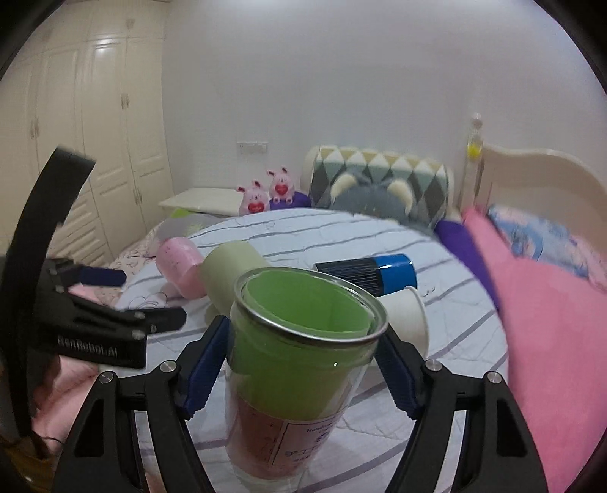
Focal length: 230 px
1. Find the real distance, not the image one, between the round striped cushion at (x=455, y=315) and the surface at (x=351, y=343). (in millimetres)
250 millimetres
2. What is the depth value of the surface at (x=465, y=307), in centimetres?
25.0 centimetres
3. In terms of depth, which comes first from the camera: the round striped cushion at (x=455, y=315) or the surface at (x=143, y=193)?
The round striped cushion at (x=455, y=315)
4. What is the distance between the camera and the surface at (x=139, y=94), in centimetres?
118.7 centimetres
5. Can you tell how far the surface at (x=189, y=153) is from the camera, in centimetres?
159.4 centimetres
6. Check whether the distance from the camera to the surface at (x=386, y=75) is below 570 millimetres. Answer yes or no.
No
